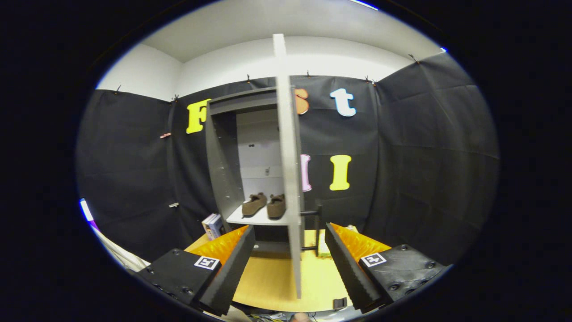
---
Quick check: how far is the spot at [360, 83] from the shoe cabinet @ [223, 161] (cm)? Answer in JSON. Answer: {"value_cm": 114.7}
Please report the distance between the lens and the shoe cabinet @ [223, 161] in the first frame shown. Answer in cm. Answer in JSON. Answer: {"value_cm": 63.5}
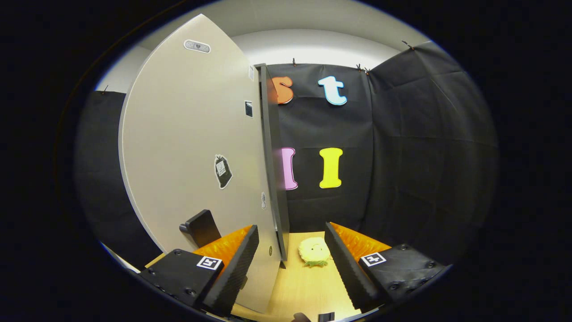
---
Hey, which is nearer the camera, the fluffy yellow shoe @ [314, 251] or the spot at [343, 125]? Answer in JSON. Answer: {"value": "fluffy yellow shoe @ [314, 251]"}
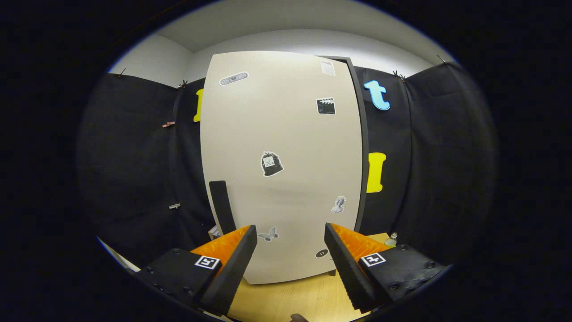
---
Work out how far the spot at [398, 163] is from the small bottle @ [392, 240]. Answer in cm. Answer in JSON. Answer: {"value_cm": 58.2}
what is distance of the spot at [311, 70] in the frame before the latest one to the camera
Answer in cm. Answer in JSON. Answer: {"value_cm": 77.4}
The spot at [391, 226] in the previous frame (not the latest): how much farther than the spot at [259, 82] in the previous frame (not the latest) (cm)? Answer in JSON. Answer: {"value_cm": 29.1}
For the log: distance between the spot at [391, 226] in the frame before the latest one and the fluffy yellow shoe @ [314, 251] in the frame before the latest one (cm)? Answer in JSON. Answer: {"value_cm": 54.5}
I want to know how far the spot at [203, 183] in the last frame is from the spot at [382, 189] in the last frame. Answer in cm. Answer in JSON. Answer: {"value_cm": 113.9}
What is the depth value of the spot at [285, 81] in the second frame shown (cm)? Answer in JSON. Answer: {"value_cm": 77.8}
